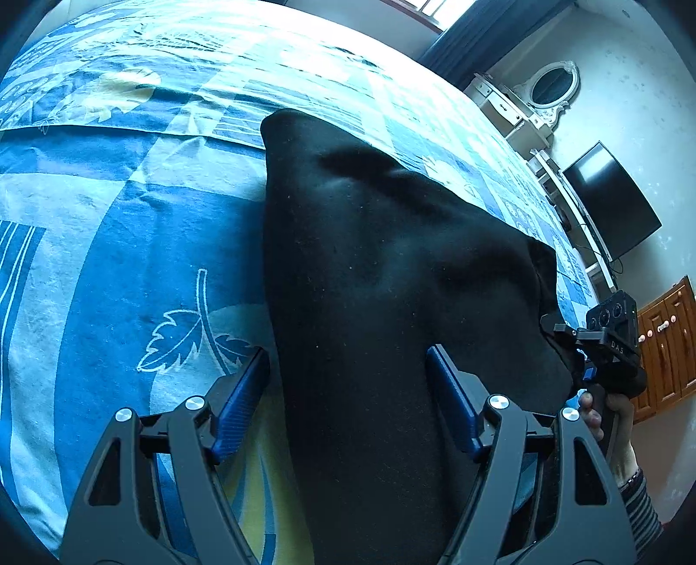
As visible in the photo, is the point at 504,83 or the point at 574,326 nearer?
the point at 574,326

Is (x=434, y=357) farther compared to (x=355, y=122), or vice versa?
(x=355, y=122)

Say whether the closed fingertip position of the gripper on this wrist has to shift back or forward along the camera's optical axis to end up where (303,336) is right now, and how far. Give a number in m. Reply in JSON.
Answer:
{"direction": "back", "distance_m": 0.034}

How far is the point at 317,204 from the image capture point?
118 mm

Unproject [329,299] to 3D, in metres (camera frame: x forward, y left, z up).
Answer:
(0.102, 0.007, -0.007)

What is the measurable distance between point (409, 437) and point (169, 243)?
0.467 feet

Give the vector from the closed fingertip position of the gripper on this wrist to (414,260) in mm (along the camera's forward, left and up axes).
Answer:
(12, -37, 46)

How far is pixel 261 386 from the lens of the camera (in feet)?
0.33

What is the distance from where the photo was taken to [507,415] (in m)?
0.06

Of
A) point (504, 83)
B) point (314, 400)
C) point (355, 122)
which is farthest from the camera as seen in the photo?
point (504, 83)

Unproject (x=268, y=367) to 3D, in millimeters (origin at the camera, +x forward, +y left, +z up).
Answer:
(108, 34, -37)

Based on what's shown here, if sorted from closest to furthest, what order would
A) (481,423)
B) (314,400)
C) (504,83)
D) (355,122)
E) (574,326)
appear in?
(481,423) → (314,400) → (355,122) → (574,326) → (504,83)

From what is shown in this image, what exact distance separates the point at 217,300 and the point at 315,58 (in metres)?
0.47

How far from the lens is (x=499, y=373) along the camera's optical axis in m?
0.15

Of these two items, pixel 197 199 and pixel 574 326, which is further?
pixel 574 326

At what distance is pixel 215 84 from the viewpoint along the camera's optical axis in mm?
194

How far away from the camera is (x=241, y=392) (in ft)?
0.27

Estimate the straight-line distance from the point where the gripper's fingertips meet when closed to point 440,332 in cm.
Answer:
5.0

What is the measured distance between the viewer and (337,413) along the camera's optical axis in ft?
0.29

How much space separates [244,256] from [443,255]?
0.377ft

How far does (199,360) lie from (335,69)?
475 mm

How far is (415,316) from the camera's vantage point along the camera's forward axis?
0.413ft

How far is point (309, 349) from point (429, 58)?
3111 mm

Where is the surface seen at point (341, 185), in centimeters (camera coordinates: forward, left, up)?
(13.4, 0.3, 5.0)

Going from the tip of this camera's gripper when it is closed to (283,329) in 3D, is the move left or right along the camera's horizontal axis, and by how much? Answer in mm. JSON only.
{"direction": "left", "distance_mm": 24}

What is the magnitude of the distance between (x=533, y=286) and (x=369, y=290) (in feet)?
0.61

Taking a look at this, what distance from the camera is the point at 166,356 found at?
0.09m
